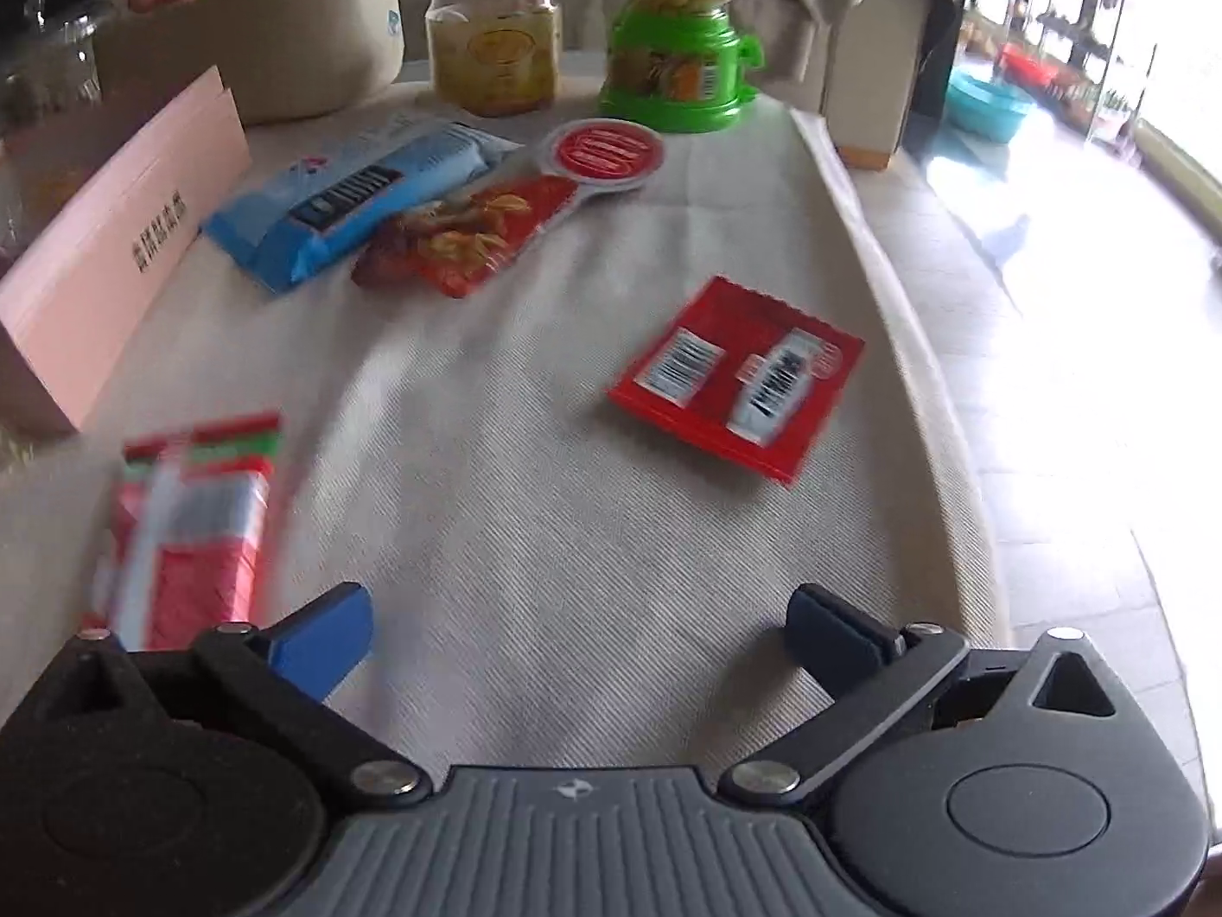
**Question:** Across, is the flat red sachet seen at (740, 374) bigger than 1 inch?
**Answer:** Yes

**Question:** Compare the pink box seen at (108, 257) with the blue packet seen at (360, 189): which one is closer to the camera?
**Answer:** The pink box

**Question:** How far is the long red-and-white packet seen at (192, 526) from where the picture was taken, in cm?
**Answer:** 16.1 centimetres

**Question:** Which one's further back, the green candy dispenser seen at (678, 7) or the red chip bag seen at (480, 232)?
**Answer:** The green candy dispenser

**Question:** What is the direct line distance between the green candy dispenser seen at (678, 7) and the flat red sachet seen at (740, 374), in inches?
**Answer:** 9.1 inches

